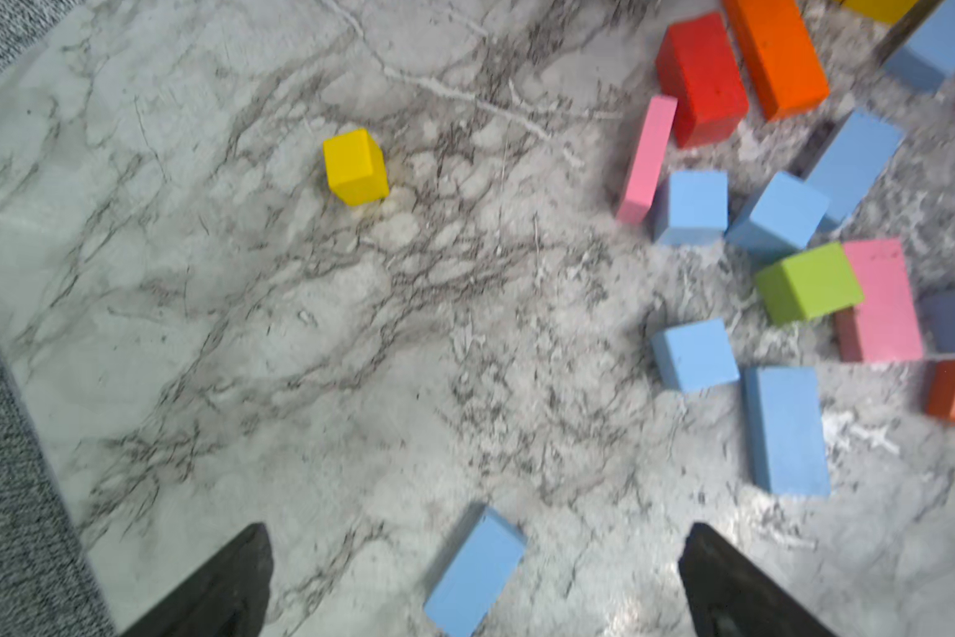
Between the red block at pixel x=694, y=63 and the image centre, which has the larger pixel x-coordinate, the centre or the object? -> the object
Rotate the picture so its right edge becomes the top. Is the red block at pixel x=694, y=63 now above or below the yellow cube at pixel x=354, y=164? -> above
